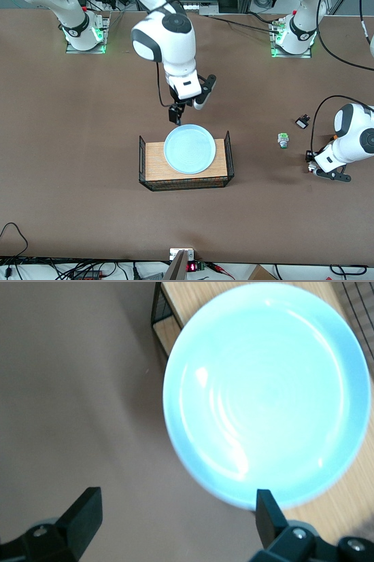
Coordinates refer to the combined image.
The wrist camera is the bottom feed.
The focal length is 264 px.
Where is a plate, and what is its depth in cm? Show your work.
Position in the image: (265, 393)
Edge pixels: (163, 400), (371, 392)
Apparent size = sqrt((371 - 163)**2 + (400 - 392)**2) = 208 px
Physical size ~ 17.2 cm
Depth = focal length * physical size / apparent size = 264 * 17.2 / 208 = 21.8 cm
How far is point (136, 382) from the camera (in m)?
0.37
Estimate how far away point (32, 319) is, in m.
0.34
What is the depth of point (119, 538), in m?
0.36
